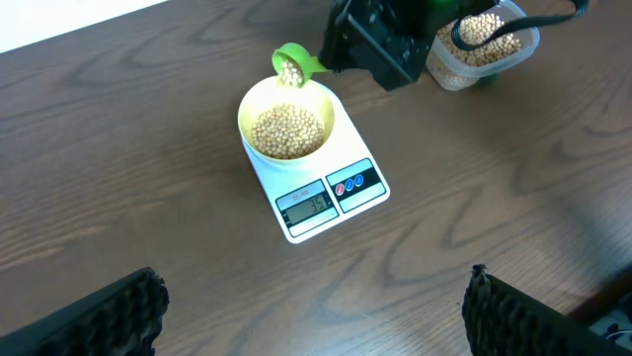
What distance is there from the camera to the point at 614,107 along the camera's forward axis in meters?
0.52

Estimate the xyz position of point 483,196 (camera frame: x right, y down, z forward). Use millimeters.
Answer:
(233, 25, 452)

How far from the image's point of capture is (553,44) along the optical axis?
0.56 metres

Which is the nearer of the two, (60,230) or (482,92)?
(60,230)

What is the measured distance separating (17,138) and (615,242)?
0.85 meters

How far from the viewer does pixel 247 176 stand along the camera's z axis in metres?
0.44

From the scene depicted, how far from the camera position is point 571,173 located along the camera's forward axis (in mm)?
472

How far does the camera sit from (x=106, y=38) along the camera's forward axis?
51.6cm

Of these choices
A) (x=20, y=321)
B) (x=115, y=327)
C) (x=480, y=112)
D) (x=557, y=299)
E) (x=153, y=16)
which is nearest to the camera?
(x=115, y=327)

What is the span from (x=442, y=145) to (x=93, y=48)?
1.866ft

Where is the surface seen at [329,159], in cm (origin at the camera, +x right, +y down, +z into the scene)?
(1.5, -2.5, 43.5)

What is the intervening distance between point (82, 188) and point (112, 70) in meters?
0.19

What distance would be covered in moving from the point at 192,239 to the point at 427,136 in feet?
1.19

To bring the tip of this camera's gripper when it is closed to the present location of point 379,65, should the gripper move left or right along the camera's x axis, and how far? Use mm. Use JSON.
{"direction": "right", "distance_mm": 39}

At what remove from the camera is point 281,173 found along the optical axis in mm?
423

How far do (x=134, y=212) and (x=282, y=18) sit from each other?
0.39 metres

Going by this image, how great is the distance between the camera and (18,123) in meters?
0.46

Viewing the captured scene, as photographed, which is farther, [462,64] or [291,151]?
[462,64]

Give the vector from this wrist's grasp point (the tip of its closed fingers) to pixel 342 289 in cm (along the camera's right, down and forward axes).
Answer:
(3.0, 10.4, 30.3)

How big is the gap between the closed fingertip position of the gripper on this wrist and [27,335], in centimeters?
6.4

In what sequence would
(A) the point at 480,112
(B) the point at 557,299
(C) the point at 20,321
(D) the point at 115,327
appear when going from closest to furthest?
1. (D) the point at 115,327
2. (C) the point at 20,321
3. (B) the point at 557,299
4. (A) the point at 480,112

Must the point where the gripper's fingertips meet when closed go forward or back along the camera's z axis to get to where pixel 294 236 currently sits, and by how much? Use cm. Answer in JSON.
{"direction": "forward", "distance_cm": 30.8}

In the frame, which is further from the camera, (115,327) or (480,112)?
(480,112)

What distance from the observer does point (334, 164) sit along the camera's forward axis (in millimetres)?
433

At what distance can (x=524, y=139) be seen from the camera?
488 mm

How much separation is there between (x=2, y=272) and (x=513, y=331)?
534 mm

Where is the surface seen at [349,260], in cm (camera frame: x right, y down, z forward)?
(3.9, 10.5, 41.1)
